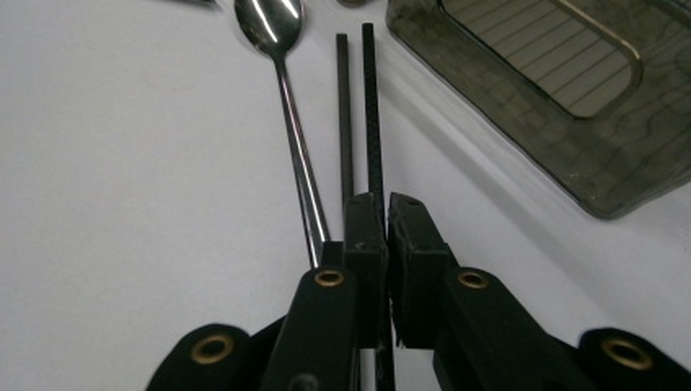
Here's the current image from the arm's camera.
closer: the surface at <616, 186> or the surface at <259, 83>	the surface at <616, 186>
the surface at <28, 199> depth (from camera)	6 inches
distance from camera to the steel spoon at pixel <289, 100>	7 inches
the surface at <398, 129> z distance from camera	7 inches
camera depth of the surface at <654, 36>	4 inches
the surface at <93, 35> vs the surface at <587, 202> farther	the surface at <93, 35>
